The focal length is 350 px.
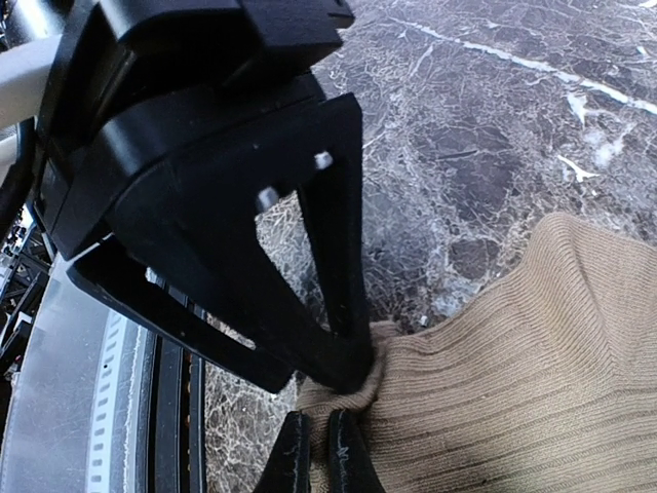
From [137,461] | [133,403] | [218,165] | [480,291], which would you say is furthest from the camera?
[133,403]

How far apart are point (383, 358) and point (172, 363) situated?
12.2cm

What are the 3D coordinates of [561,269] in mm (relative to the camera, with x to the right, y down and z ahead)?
(69, 6, 84)

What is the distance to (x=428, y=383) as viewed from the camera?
0.309 feet

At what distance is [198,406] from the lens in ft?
0.478

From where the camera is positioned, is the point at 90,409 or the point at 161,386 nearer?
the point at 161,386

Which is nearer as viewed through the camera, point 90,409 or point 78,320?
point 90,409

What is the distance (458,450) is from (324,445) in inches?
1.44

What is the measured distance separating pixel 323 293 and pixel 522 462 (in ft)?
0.236

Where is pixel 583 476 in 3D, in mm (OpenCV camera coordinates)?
(65, 56, 56)

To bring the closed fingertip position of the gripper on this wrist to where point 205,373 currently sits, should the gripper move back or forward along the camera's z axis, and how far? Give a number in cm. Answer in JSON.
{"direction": "forward", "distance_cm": 6.1}

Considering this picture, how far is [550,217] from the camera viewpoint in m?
0.093

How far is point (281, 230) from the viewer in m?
0.177

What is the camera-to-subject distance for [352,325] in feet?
0.310

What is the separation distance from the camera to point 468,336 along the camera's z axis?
0.310 feet

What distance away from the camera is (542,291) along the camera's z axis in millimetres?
86

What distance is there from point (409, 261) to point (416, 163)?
48 mm

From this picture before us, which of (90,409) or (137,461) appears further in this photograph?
(90,409)

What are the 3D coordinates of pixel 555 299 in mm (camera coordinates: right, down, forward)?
(66, 15, 82)

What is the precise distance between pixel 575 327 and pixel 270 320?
0.078m

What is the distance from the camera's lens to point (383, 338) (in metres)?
0.111

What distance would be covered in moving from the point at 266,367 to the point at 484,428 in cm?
6.8

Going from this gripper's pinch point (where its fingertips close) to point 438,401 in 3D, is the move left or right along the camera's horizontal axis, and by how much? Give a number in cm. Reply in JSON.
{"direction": "right", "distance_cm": 3.4}

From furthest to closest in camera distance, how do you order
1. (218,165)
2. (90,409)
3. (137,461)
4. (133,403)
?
(90,409) → (133,403) → (137,461) → (218,165)

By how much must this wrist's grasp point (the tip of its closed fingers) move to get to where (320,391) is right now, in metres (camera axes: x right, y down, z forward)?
(0.000, -0.009, 0.006)

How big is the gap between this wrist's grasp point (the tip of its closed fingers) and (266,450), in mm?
37

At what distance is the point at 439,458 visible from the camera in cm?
8.0
